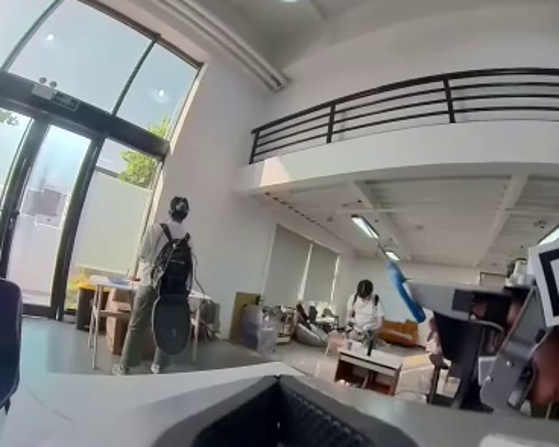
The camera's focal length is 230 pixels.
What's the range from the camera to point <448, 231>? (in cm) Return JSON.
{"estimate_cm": 384.7}

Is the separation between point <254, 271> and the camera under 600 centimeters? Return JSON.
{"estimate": true}

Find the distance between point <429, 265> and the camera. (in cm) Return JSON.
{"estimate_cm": 525.9}

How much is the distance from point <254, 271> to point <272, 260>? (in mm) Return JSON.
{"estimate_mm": 554}

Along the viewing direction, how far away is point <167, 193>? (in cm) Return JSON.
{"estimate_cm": 305.9}

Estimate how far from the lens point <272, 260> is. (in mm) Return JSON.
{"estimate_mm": 4634}

